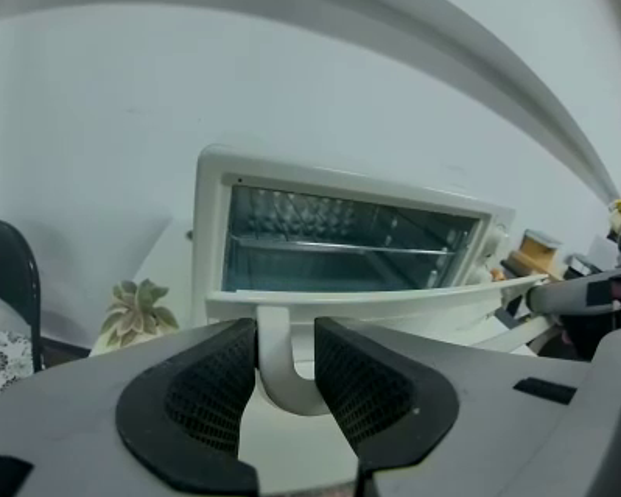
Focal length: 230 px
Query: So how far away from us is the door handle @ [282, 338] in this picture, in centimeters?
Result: 11.2cm
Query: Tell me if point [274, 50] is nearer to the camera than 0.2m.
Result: no
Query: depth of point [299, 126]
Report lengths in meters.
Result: 0.571m
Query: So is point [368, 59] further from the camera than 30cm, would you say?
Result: yes
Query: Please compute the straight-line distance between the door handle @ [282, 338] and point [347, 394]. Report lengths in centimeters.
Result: 3.8cm
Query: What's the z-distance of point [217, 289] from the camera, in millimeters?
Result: 215mm
